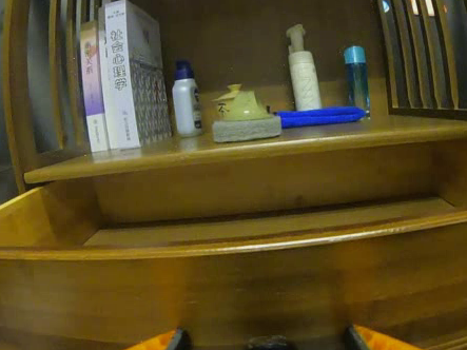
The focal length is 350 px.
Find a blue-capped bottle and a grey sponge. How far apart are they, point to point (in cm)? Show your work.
Blue-capped bottle: at (357, 77), depth ≈ 52.3 cm
Grey sponge: at (239, 130), depth ≈ 35.5 cm
Difference across the image ≈ 22.6 cm
Depth difference = 52.3 - 35.5 = 16.8 cm
Distance = √(difference across the image² + depth difference²) = √(22.6² + 16.8²) = 28.2 cm
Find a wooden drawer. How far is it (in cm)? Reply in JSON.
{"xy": [450, 244], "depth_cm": 13.1}
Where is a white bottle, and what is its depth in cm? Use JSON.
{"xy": [300, 59], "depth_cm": 53.1}
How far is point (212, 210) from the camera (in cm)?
45.0
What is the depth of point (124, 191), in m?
0.440
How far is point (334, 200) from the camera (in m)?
0.447
